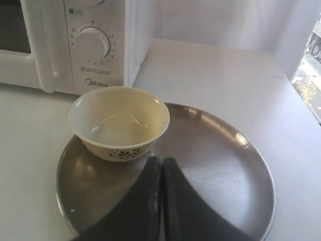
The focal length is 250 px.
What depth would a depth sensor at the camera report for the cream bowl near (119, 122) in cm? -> About 37.5 cm.
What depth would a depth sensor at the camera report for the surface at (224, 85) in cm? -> About 55.0 cm.
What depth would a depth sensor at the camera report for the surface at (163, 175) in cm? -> About 9.7 cm.
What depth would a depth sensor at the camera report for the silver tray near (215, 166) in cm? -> About 34.1 cm.
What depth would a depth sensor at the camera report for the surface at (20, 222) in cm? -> About 25.9 cm.
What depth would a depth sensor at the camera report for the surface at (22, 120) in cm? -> About 38.5 cm.
